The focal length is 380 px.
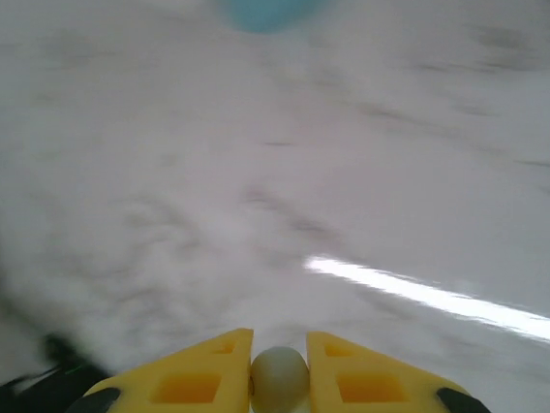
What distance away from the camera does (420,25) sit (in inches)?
6.57

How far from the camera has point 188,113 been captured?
0.269 m

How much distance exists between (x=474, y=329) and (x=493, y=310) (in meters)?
0.014

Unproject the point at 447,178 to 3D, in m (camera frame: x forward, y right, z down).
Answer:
(0.177, 0.081, -0.013)

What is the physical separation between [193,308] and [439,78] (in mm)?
258

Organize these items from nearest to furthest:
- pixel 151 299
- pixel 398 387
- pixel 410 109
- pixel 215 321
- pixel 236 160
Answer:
pixel 398 387
pixel 410 109
pixel 236 160
pixel 215 321
pixel 151 299

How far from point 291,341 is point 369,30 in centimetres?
20.0

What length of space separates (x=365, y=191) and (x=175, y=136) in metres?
0.152

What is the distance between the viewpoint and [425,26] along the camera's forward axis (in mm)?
166

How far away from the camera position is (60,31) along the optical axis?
0.340 m

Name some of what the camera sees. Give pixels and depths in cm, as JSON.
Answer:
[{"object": "small pale rounded earbud", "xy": [278, 386], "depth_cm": 8.0}]

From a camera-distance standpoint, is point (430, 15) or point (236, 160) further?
point (236, 160)

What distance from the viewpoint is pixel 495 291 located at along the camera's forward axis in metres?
0.177

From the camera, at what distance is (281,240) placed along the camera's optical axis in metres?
0.248

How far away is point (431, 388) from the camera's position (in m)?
0.064

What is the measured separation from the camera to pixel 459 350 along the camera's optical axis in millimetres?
195

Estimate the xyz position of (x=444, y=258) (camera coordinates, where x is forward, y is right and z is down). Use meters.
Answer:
(0.187, 0.084, 0.026)

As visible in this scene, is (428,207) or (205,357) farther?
(428,207)
